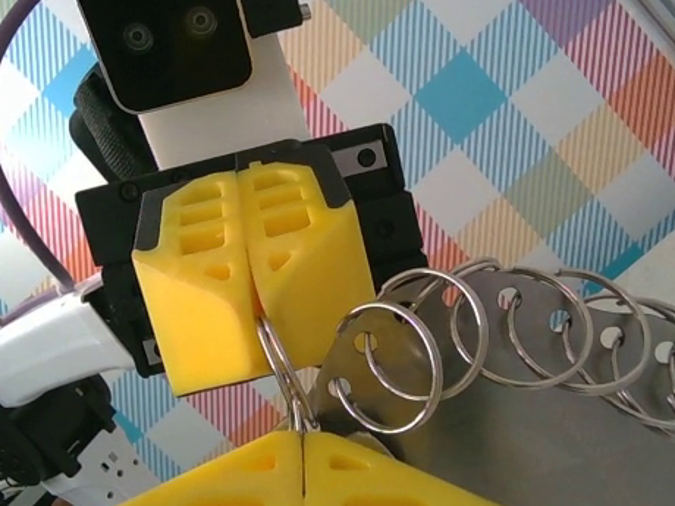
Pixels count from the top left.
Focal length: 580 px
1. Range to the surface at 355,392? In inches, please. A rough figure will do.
4
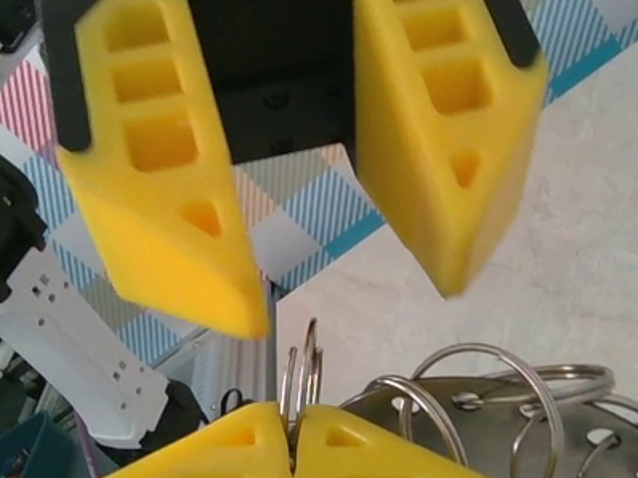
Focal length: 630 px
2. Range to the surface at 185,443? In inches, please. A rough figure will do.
3
